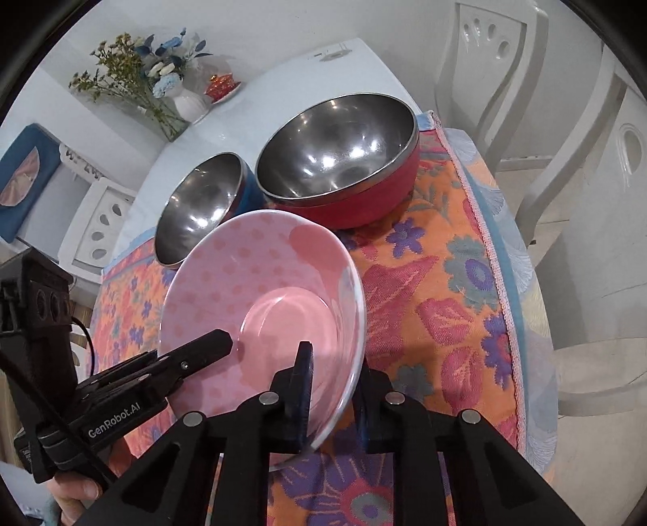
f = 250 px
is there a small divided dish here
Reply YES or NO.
NO

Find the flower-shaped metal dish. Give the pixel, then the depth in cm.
not in the image

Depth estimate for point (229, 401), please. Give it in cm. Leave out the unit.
14.1

